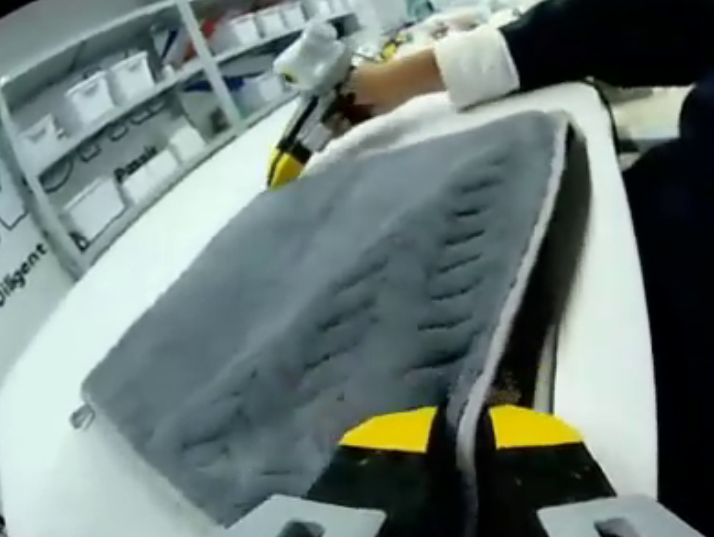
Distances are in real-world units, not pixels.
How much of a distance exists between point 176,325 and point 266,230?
0.117m

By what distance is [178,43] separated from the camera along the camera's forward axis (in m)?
2.703

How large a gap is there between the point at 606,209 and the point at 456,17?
3.950ft

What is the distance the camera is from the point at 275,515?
67 mm

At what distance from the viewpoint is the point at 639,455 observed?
8.7 cm

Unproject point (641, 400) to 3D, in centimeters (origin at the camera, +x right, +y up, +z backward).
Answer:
(9.2, -4.8, -9.9)

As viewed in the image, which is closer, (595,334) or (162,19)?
(595,334)

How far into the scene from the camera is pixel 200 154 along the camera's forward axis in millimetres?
2507

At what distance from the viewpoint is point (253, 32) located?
2.760 m

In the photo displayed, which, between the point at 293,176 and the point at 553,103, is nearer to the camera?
the point at 553,103

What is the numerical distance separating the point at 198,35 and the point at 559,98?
276.3 cm

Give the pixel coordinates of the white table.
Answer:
[99, 347]

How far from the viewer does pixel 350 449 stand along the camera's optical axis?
9.0 cm

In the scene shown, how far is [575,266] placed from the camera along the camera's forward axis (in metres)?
0.161

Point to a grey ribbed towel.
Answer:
(356, 292)

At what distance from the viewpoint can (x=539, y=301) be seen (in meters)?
0.153

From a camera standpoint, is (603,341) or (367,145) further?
(367,145)

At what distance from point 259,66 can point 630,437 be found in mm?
4179

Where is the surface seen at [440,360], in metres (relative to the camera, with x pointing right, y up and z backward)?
(0.029, -0.034, -0.137)
